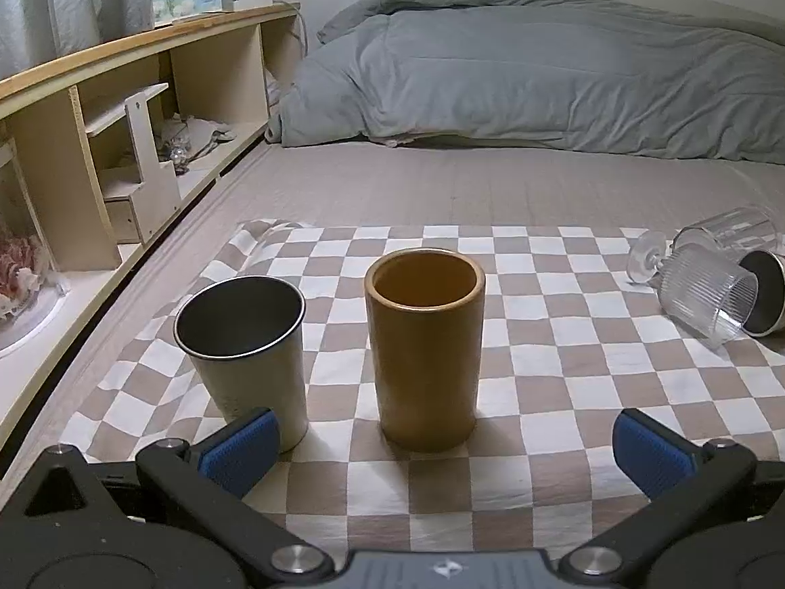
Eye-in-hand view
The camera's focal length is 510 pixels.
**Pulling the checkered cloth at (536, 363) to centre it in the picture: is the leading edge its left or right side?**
Left

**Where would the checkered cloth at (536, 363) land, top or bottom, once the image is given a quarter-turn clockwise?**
Bottom

